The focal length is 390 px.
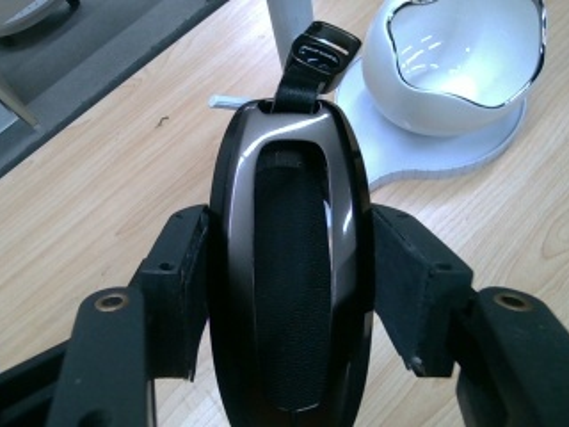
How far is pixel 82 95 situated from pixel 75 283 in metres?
1.276

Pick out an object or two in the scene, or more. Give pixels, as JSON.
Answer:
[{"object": "white upright post", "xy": [290, 22]}, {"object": "shiny metal buckle", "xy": [320, 57]}]

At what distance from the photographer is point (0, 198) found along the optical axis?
42.4cm

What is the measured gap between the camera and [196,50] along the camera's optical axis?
1.579ft

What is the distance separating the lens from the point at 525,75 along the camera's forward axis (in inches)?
12.38

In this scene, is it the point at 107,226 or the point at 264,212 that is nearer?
the point at 264,212

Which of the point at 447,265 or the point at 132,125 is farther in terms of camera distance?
the point at 132,125

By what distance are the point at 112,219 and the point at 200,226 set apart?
33.3 cm

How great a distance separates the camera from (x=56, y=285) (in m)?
0.364

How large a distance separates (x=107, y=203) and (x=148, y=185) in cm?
4.8

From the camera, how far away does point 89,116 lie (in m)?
0.460

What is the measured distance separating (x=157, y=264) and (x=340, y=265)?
0.044m

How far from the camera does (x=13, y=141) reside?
130.7cm

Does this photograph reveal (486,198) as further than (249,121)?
Yes

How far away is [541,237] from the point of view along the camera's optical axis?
0.319 meters

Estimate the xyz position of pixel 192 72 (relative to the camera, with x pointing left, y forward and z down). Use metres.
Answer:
(0.113, 0.466, -0.174)

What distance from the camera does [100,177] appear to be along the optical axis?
41.5 cm

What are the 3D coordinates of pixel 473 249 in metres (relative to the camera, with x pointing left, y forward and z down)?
(-0.150, 0.323, 0.029)
